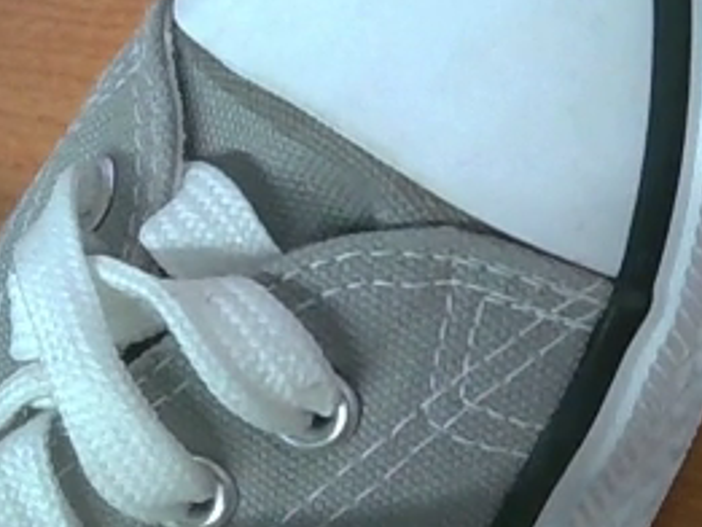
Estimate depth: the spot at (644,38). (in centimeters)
10.7 centimeters.
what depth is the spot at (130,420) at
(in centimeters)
10.5 centimeters.
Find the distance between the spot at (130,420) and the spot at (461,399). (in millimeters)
33 millimeters.
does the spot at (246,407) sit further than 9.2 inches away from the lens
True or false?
False.
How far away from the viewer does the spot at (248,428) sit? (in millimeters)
110 millimeters.
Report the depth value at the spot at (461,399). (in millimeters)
108 millimeters.
